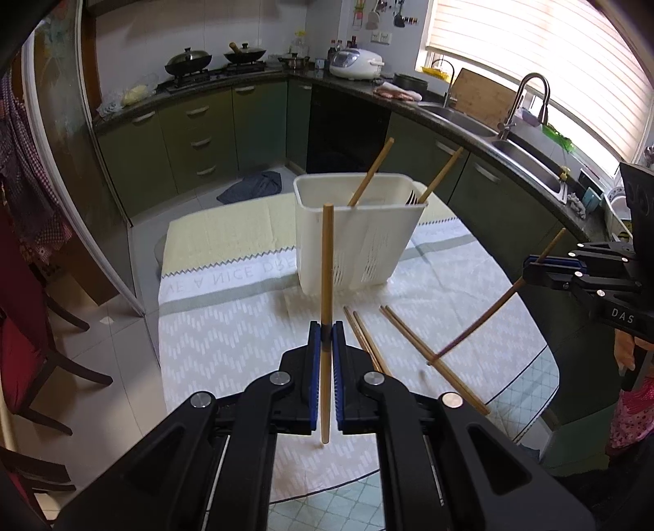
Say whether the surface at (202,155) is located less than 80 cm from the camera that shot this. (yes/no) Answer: No
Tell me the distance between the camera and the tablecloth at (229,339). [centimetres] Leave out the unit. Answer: 30.2
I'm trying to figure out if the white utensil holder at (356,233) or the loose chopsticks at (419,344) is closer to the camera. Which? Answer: white utensil holder
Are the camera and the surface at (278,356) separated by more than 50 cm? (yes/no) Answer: No
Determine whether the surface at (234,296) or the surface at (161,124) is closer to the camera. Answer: surface at (234,296)
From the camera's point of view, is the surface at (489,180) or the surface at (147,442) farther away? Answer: surface at (489,180)
